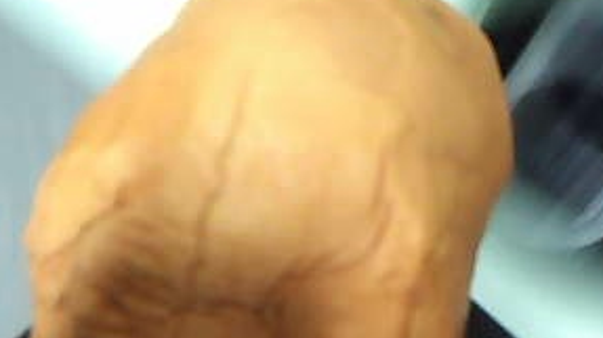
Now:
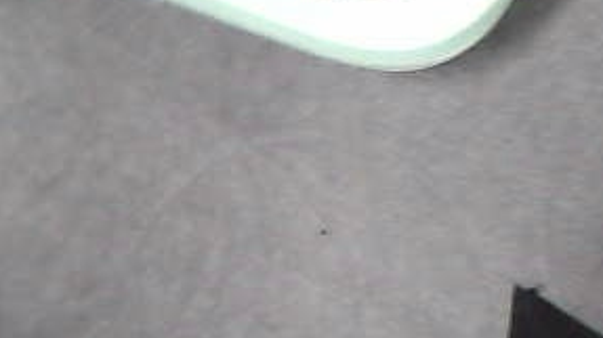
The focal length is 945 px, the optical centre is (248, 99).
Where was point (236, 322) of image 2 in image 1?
out of view
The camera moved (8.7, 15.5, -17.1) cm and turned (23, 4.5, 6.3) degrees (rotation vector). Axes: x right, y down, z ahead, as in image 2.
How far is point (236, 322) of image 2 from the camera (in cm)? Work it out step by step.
Match in image 1: out of view, so can't triangulate
Depth by eye ≈ 33.5 cm
